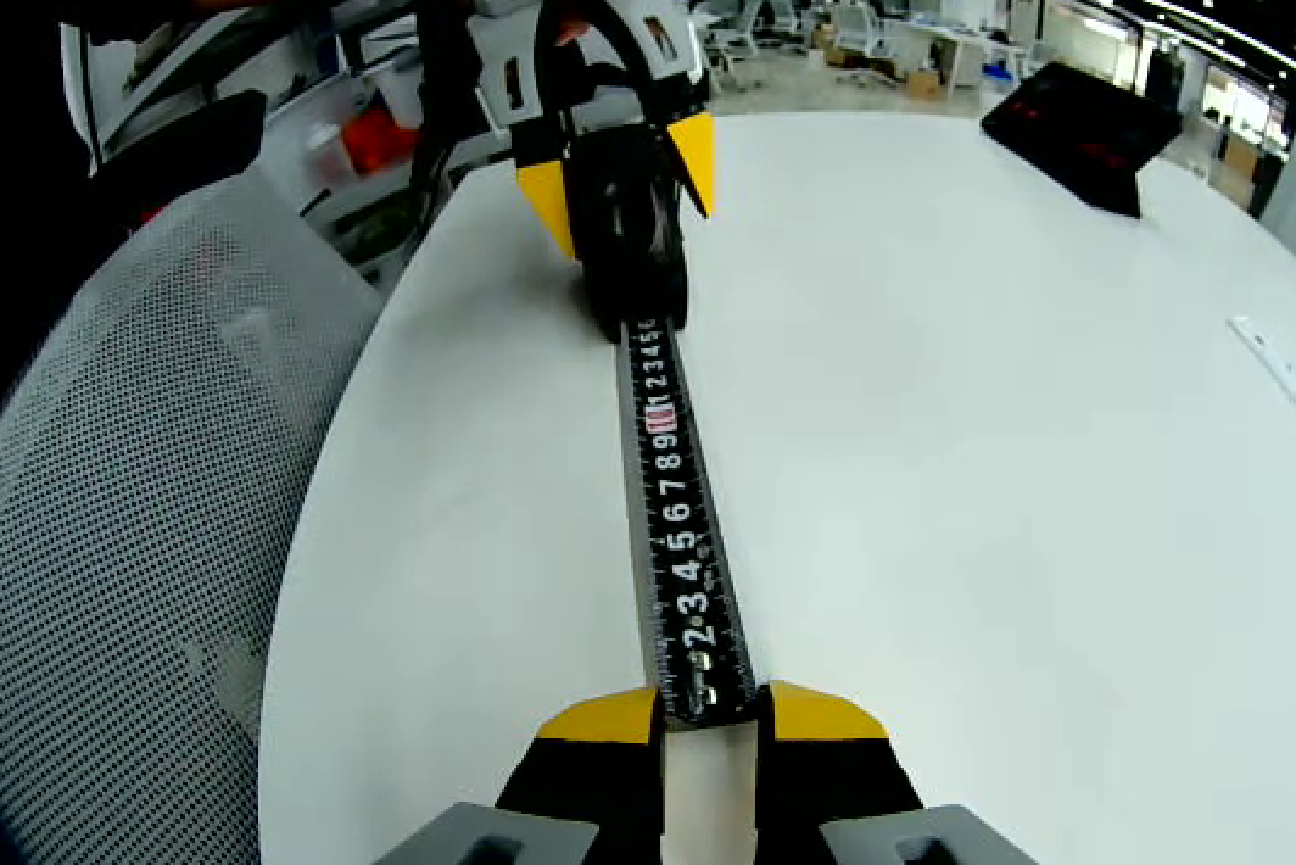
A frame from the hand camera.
Width-wise, the tape measure comes in at 0.024m.
The tape measure sits 0.118m from the camera.
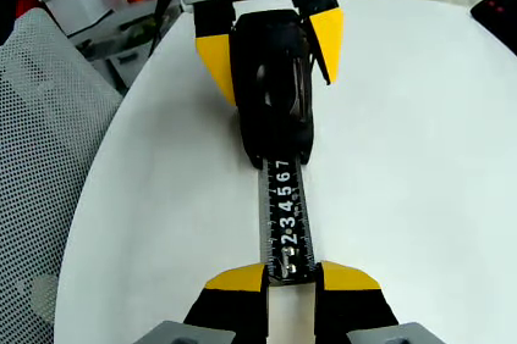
The tape measure sits 0.120m from the camera.
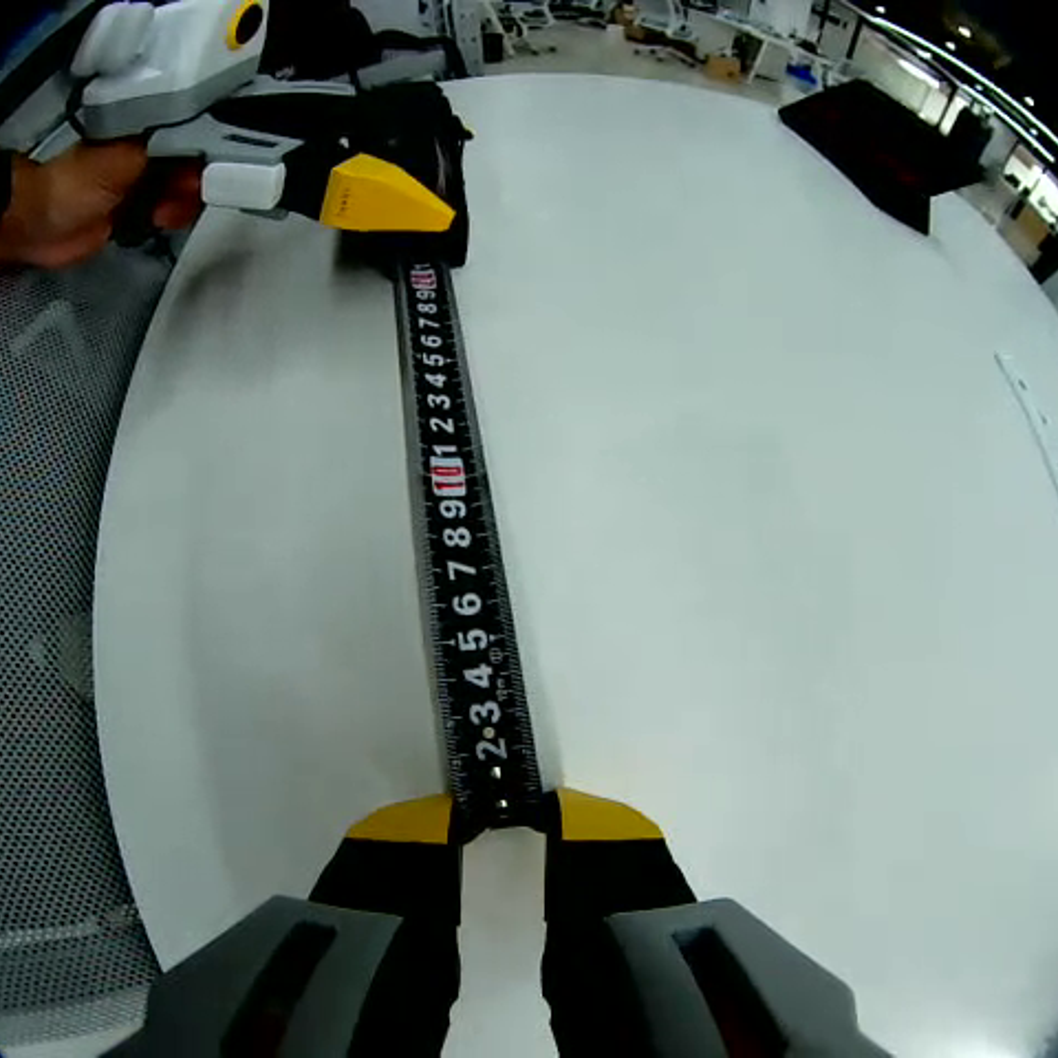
The tape measure sits 0.111m from the camera.
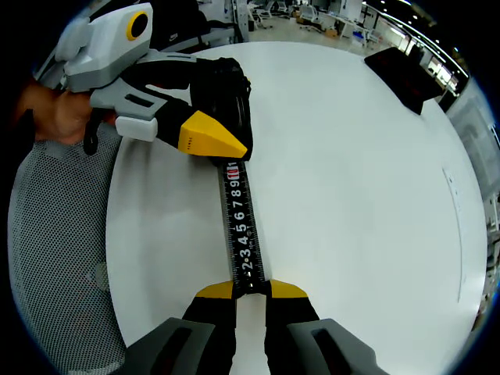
The tape measure sits 0.116m from the camera.
